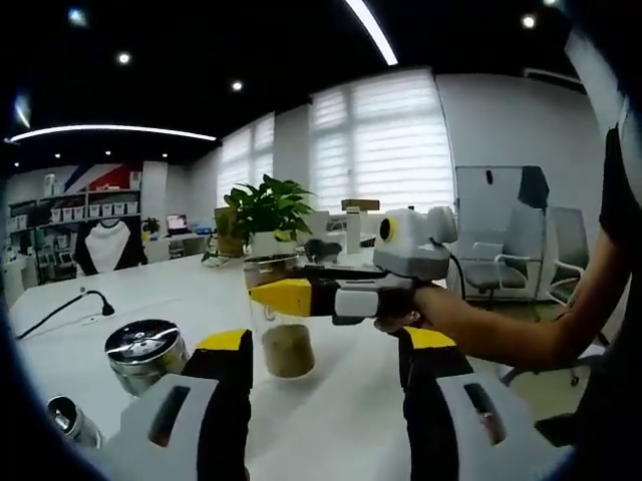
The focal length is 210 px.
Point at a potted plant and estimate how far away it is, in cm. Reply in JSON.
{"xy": [263, 215], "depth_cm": 80.5}
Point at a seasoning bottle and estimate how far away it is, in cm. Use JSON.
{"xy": [285, 336], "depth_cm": 16.3}
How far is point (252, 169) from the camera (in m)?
3.189
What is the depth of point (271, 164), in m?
2.966
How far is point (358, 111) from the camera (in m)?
2.190
